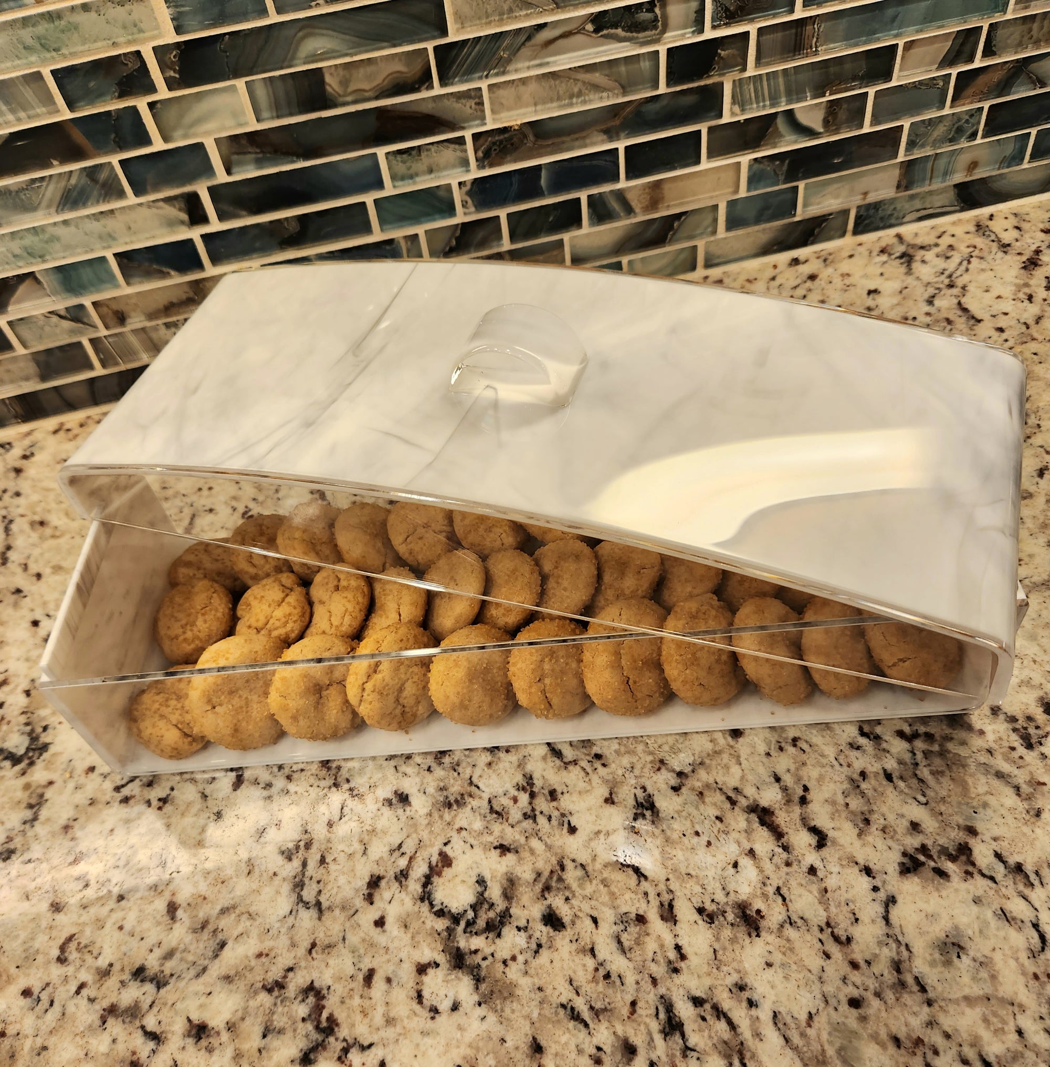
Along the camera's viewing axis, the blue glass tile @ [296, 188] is 73.8 centimeters out.
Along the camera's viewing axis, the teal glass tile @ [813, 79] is 74.9 centimeters out.
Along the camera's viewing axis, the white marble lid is 56.7 centimeters out.
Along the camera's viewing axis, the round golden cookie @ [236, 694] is 61.8 centimeters out.
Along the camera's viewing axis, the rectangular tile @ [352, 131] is 72.1 centimeters out.
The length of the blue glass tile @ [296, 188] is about 9.1 centimeters.
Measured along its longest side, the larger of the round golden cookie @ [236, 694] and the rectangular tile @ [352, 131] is the rectangular tile.
